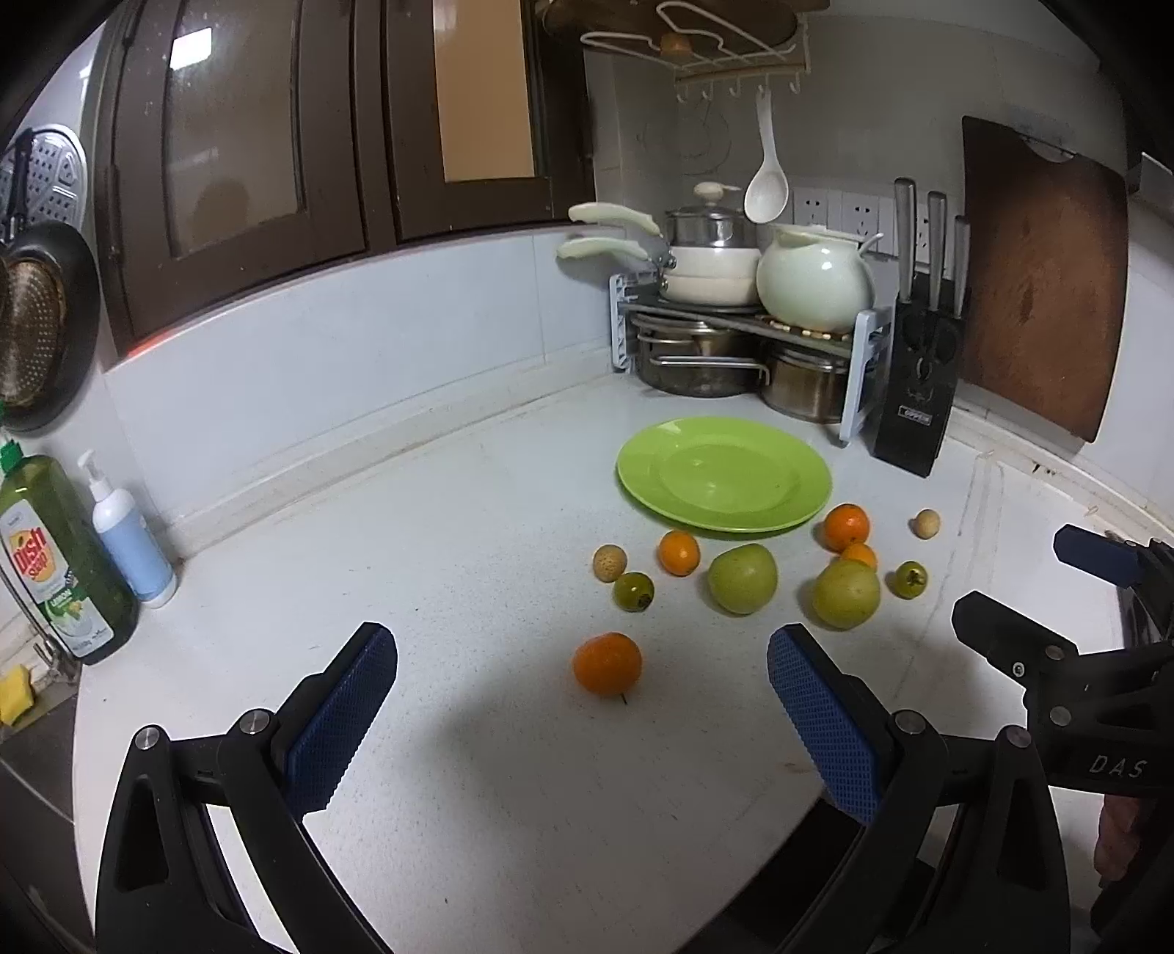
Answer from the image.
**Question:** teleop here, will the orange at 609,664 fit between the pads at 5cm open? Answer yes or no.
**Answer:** Yes

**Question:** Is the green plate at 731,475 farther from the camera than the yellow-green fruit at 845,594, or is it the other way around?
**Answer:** My answer is the green plate.

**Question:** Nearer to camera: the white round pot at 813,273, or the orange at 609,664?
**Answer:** the orange

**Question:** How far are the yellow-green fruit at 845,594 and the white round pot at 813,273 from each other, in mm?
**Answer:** About 363mm apart.

